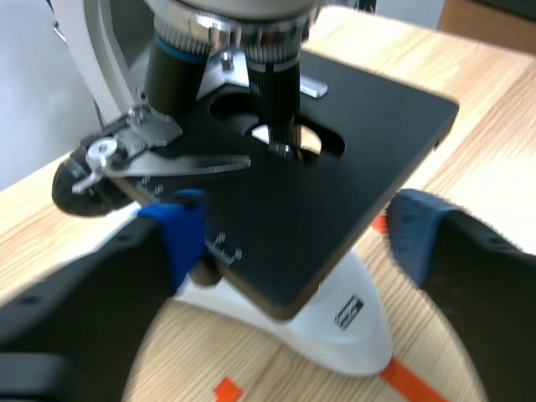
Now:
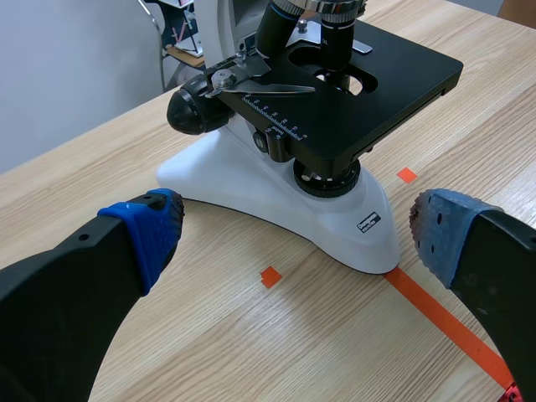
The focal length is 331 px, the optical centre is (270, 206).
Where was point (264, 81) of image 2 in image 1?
[171, 152]
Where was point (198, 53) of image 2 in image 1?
hidden
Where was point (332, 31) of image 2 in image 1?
[266, 75]
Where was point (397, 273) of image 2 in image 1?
[393, 367]
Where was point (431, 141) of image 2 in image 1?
hidden
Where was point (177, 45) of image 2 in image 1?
hidden
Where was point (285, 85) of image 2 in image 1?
[203, 157]
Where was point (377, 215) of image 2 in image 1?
[358, 300]
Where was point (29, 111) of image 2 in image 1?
out of view
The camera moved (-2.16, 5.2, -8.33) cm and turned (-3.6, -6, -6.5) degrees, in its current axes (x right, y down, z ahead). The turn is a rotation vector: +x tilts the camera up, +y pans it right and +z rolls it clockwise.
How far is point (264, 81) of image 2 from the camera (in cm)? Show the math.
Same point in image 1: (171, 152)
Lens distortion: small
Without the rotation = (171, 152) rotated by (3.6, 6, 6.5) degrees = (214, 123)
Disparity in x = 214 - 264 = -50 px
Pixels from centre = 214 - 270 = -56 px
Depth = (focal length * move right - pixels from centre * move ahead) / disparity = (331 * (-2.16) - (-56) * (-8.33)) / (-50) = (-714.96 - 466.48) / (-50) = -1181.44 / (-50) = 23.6 cm
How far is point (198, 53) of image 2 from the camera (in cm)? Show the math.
Same point in image 1: hidden, so can't triangulate
Depth ≈ 116.5 cm
